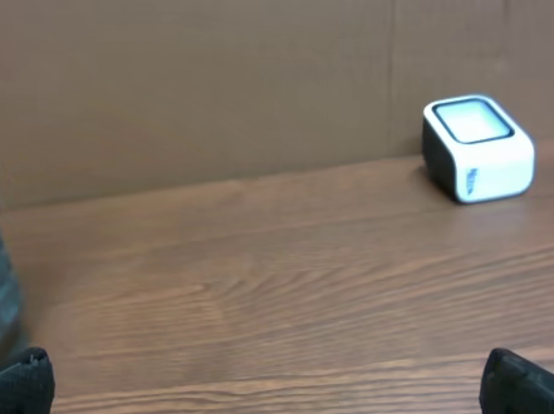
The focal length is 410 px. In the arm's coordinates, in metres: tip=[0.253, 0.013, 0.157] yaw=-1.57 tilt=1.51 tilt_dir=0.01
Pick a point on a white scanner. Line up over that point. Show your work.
White scanner: at (477, 148)
Spot straight below the gripper: below the picture
Gap right in the picture ≈ 0.227 m
Gap up in the picture ≈ 0.370 m
Picture right, in the arm's axes = (cos(yaw), sin(yaw)) = (cos(-1.57), sin(-1.57)) = (0.001, -1.000)
Picture up, in the arm's axes = (-sin(yaw), cos(yaw)) = (1.000, 0.001)
Move = gap right × picture right + gap up × picture up = 0.227 × (0.001, -1.000) + 0.370 × (1.000, 0.001) = (0.370, -0.227) m
Goal = tip + move = (0.253, 0.013) + (0.370, -0.227) = (0.623, -0.214) m
Distance to move = √(0.370² + (-0.227)²) = 0.434 m
Lined up to begin with (within 0.02 m)? 0.434 ≥ 0.02, so no
